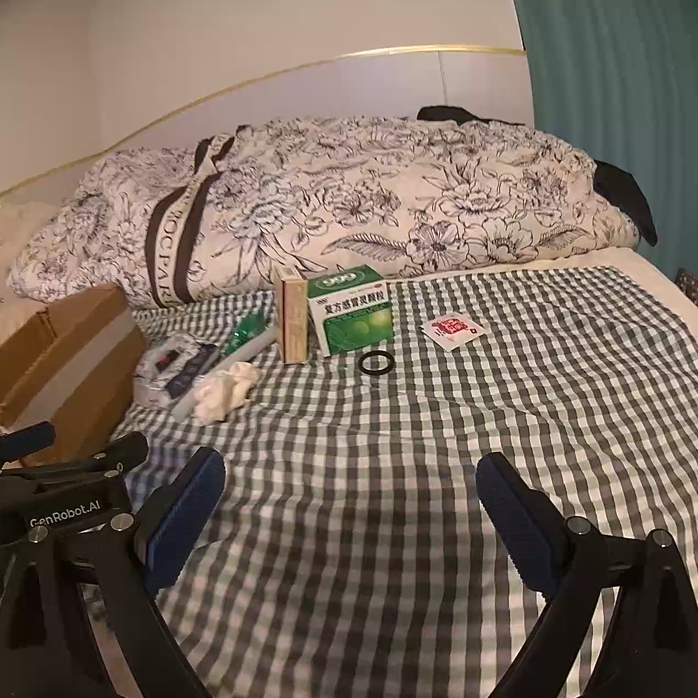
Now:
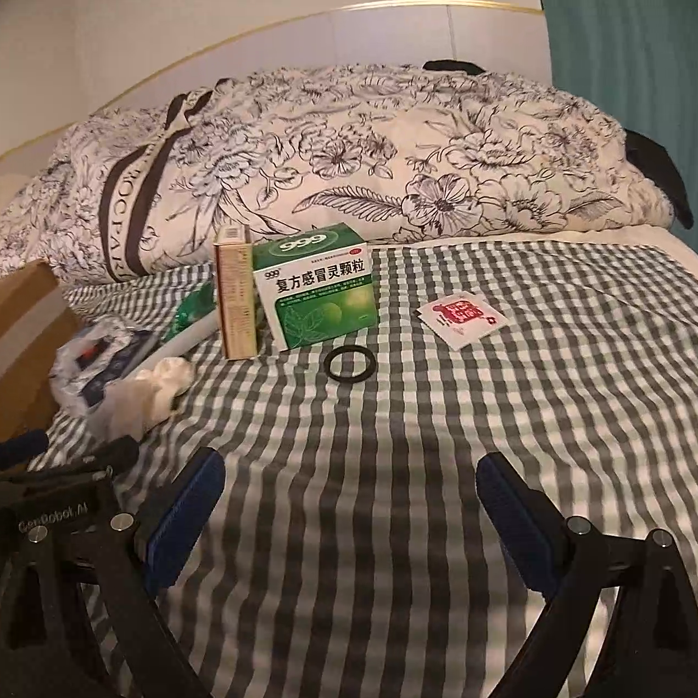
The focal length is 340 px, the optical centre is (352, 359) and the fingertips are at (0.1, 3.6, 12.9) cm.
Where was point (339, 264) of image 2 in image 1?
[367, 295]
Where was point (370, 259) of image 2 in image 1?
[386, 291]
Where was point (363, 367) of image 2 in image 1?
[386, 364]
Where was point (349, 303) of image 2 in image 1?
[373, 322]
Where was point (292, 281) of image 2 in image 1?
[336, 306]
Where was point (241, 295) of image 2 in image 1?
[298, 316]
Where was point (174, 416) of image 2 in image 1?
[248, 402]
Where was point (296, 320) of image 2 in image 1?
[337, 334]
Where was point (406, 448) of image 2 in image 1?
[419, 409]
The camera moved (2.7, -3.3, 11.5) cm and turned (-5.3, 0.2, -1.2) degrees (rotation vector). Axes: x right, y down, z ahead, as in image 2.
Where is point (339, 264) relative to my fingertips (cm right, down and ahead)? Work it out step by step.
In image 1: (367, 295)
Lens distortion: small
Without the rotation = (367, 295) rotated by (5.3, -0.2, 1.2) degrees = (368, 262)
Parallax in x = 368 - 339 = 29 px
Pixels from centre = 368 - 352 = 16 px
Depth = (focal length * move right - pixels from centre * move ahead) / parallax = (340 * 2.7 - 16 * 11.5) / 29 = (918 - 184) / 29 = 734 / 29 = 25.3 cm
Right of the camera = (x - centre x) * depth / focal length = (339 - 352) * 25.3 / 340 = -1.0 cm
Down from the camera = (y - centre y) * depth / focal length = (264 - 359) * 25.3 / 340 = -7.1 cm
From the fingertips = (right, down, depth) - fingertips = (-1.0, -7.1, 25.3) - (0.1, 3.6, 12.9) = (-1.1, -10.7, 12.4) cm
Between the fingers? no
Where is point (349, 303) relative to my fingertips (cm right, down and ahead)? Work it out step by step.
In image 1: (373, 322)
Lens distortion: small
Without the rotation = (373, 322) rotated by (5.3, -0.2, 1.2) degrees = (373, 290)
Parallax in x = 373 - 349 = 24 px
Pixels from centre = 373 - 352 = 21 px
Depth = (focal length * move right - pixels from centre * move ahead) / parallax = (340 * 2.7 - 21 * 11.5) / 24 = (918 - 241.5) / 24 = 676.5 / 24 = 28.2 cm
Right of the camera = (x - centre x) * depth / focal length = (349 - 352) * 28.2 / 340 = -0.2 cm
Down from the camera = (y - centre y) * depth / focal length = (303 - 359) * 28.2 / 340 = -4.6 cm
From the fingertips = (right, down, depth) - fingertips = (-0.2, -4.6, 28.2) - (0.1, 3.6, 12.9) = (-0.3, -8.2, 15.3) cm
Between the fingers? no
